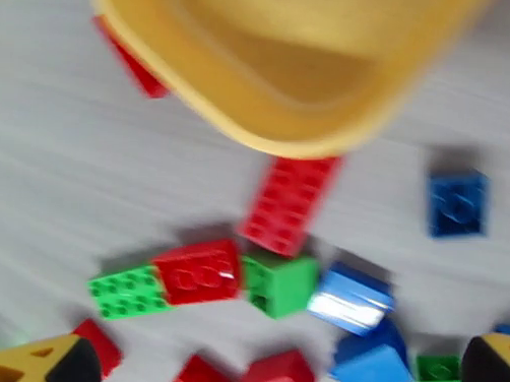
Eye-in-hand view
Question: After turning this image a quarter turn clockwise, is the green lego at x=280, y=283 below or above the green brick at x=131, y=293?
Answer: below

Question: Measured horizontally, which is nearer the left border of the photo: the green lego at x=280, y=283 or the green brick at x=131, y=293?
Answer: the green brick

